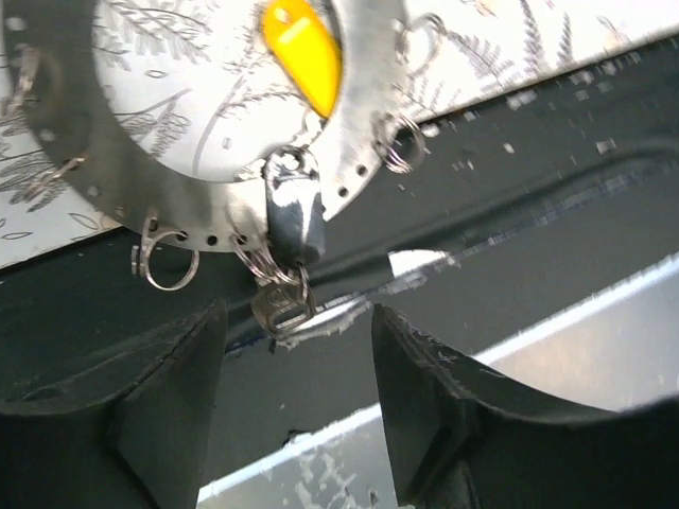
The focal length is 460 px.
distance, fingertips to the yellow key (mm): 99
